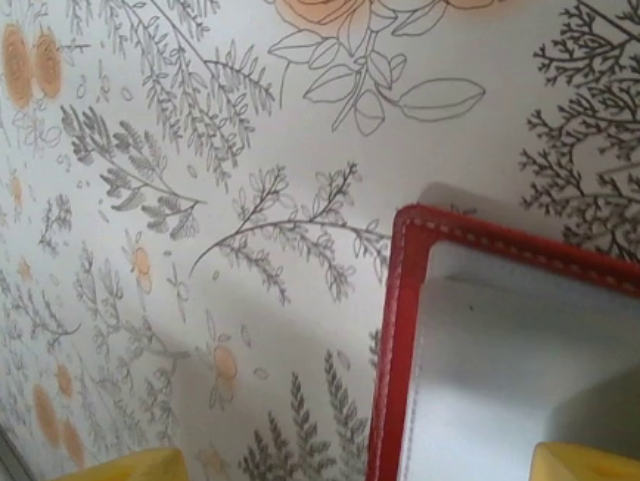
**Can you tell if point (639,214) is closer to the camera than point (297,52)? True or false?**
true

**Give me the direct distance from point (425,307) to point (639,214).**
roughly 0.042 metres

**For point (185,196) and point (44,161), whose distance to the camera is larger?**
point (44,161)

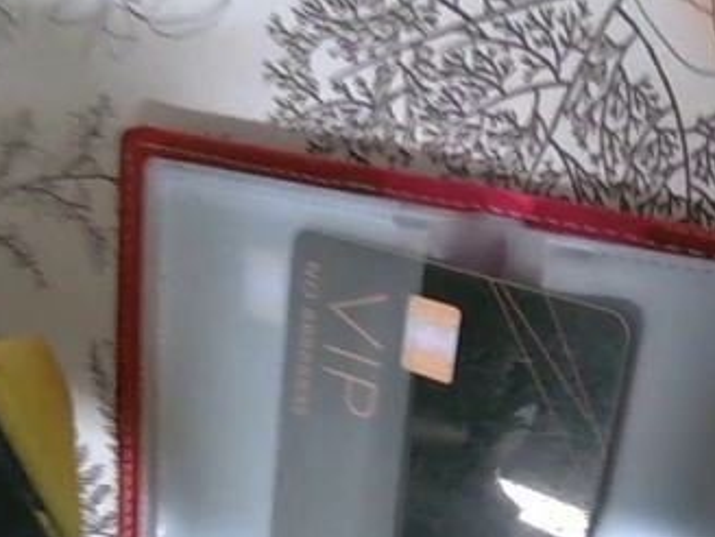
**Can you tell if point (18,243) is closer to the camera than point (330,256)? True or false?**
false

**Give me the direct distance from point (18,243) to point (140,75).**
roughly 0.057 metres

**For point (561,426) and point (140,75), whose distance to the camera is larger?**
point (140,75)

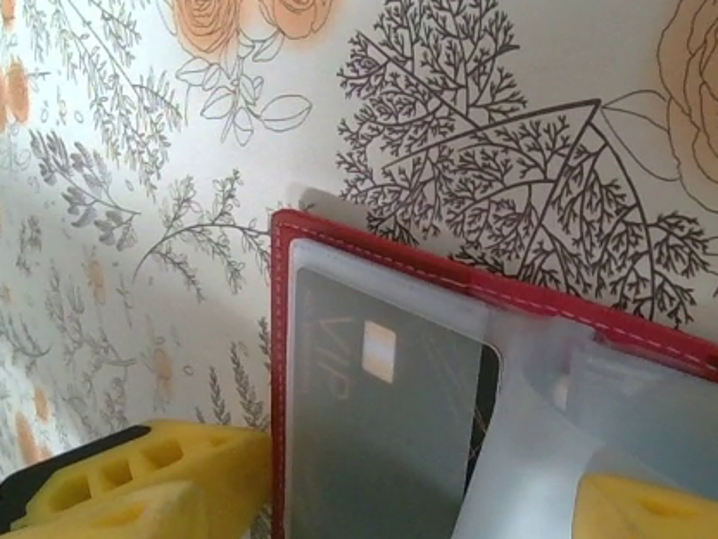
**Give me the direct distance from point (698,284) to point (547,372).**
roughly 0.026 metres

